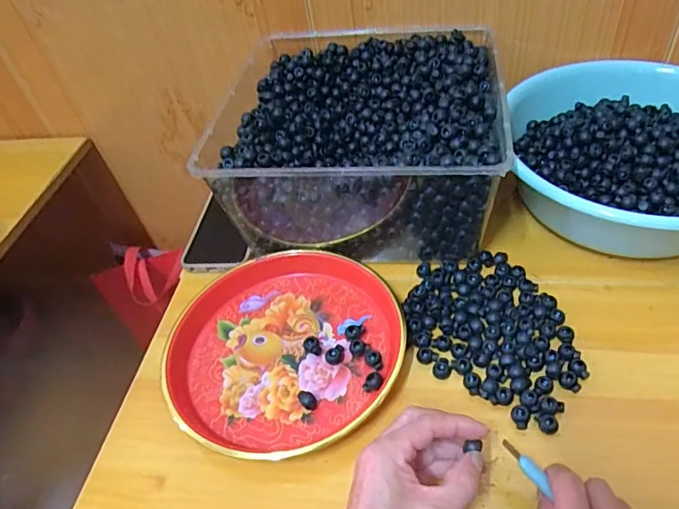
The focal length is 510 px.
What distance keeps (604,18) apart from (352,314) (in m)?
0.434

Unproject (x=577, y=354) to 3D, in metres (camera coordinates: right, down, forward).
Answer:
(0.212, 0.089, 0.434)

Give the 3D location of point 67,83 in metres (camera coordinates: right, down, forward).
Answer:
(-0.365, -0.231, 0.715)

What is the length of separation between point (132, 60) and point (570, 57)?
55.4cm

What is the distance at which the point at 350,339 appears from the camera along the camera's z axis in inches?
18.91

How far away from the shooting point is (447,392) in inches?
17.25

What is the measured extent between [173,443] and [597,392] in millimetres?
361

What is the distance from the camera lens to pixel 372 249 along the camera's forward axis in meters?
0.532

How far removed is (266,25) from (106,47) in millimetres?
219

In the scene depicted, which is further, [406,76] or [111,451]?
[406,76]

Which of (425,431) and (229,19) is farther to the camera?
(229,19)

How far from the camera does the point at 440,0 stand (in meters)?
0.563

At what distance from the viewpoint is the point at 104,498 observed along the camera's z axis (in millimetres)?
415

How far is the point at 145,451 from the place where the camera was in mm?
435

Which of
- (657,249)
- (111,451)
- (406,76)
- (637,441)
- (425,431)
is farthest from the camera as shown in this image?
(406,76)

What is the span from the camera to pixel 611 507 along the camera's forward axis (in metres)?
0.313

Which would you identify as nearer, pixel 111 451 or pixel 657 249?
pixel 111 451

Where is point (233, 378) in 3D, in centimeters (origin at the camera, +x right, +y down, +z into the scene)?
(-9.6, 11.4, 47.4)

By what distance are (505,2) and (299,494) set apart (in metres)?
0.544

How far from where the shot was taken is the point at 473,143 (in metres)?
0.460

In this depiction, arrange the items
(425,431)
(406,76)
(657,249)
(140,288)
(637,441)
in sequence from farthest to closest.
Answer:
(140,288)
(406,76)
(657,249)
(637,441)
(425,431)

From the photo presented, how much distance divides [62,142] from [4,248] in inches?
7.70

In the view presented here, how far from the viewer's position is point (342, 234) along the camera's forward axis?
1.680ft
